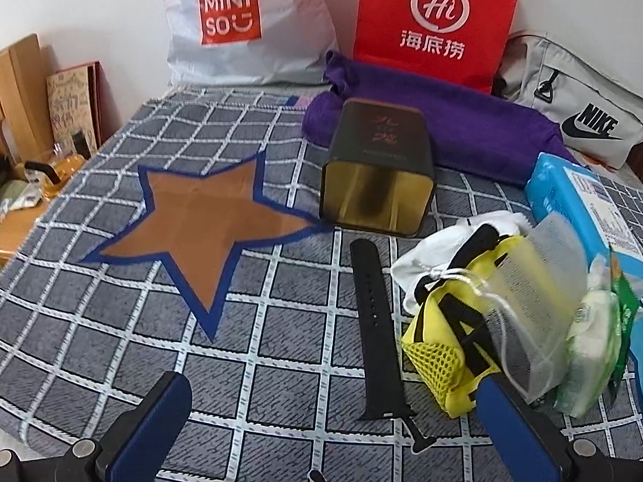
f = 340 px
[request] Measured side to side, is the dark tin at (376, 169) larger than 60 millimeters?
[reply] yes
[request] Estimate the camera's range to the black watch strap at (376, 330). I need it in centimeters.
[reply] 20.7 centimeters
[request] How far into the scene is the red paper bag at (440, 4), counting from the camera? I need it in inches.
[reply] 13.5 inches
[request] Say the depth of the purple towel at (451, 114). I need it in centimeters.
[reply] 42.5 centimeters
